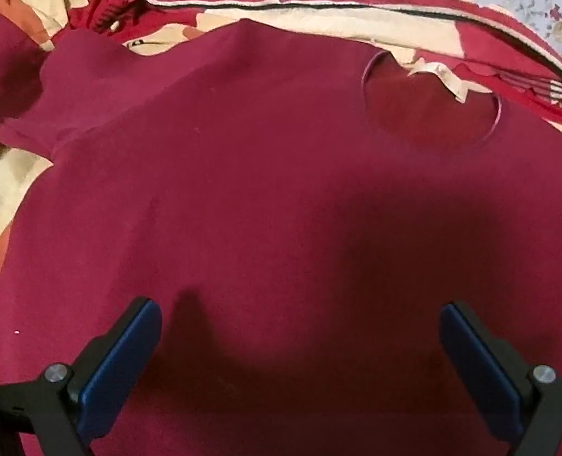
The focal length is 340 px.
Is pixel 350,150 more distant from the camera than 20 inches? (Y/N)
N
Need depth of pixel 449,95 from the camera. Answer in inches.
Its depth is about 7.9 inches.
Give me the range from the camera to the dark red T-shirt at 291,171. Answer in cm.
Close to 16.4 centimetres.
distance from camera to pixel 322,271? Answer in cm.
13.8 centimetres.
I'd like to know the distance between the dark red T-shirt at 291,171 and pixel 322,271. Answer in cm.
Around 5.4 centimetres.
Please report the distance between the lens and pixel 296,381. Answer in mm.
116 millimetres or so.
